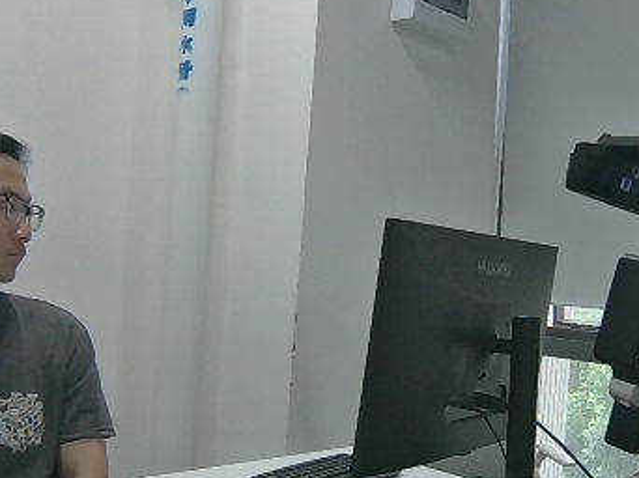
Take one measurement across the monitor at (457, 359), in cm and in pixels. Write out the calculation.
Actual size ≈ 31.4 cm
Endpoints: (444, 457), (475, 233)
Size in pixels = √((475 − 444)² + (457 − 233)²) = 226 px
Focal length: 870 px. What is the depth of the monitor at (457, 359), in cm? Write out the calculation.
Distance = focal length × actual size / size in pixels = 870 × 31.4 / 226 = 120.9 cm
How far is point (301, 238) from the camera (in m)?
2.41
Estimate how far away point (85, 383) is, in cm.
150.7
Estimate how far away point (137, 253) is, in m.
2.58
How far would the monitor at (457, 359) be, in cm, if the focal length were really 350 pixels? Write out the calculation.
Distance = focal length × actual size / size in pixels = 350 × 31.4 / 226 = 48.6 cm
